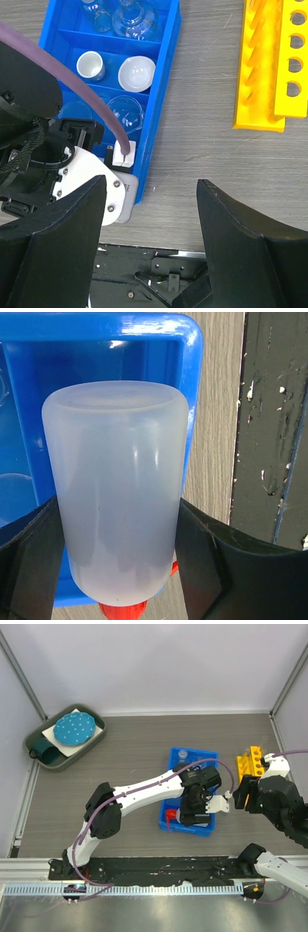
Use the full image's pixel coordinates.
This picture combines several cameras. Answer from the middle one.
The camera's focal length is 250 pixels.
How far must the jaws travel forward to reach the level of the blue divided bin at column 79, row 325?
About 26 mm

So if I just push forward from here, do I pass within 40 mm of the blue divided bin at column 79, row 325? (Y/N)
N

How far do the arm's fingertips sit from the translucent bottle at column 114, row 485?
About 57 mm

